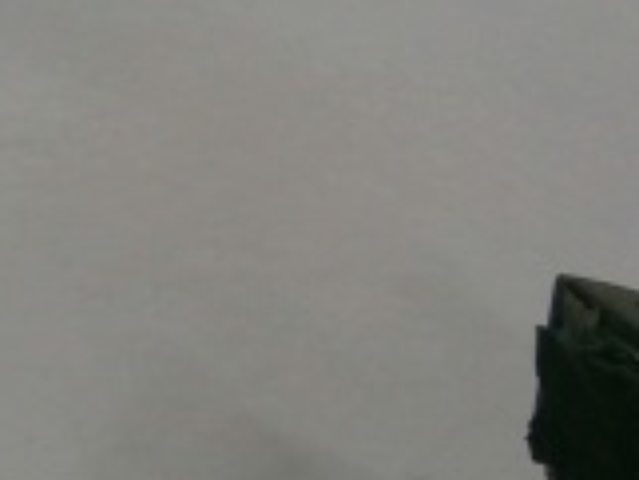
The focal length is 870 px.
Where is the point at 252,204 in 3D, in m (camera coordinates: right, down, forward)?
(-0.013, -0.006, 0.158)

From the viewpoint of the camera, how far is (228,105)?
16.8 centimetres

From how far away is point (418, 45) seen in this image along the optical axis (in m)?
0.18

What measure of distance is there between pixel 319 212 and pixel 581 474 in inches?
3.05

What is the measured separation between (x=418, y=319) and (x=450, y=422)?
0.061 ft

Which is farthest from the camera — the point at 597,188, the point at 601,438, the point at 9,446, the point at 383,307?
the point at 597,188

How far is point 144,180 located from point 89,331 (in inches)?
1.24

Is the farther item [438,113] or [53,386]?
[438,113]

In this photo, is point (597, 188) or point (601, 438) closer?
point (601, 438)

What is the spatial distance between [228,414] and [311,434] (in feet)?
0.04

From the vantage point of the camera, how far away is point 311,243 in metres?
0.16

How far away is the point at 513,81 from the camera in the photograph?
0.18 metres

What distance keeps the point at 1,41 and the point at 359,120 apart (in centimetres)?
7.2

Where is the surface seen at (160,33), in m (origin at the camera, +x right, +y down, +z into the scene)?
(-0.032, -0.042, 0.173)

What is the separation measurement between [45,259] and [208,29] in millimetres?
62

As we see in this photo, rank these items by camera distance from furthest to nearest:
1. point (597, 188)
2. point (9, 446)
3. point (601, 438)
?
point (597, 188) → point (9, 446) → point (601, 438)

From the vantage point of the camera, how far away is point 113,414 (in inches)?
5.22

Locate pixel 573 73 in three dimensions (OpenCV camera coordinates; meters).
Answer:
(0.050, -0.034, 0.190)

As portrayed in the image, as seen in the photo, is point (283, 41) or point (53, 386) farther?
point (283, 41)

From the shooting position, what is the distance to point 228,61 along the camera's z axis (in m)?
0.17

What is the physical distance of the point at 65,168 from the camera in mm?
153

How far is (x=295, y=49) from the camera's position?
0.18m

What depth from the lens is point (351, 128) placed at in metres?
0.17
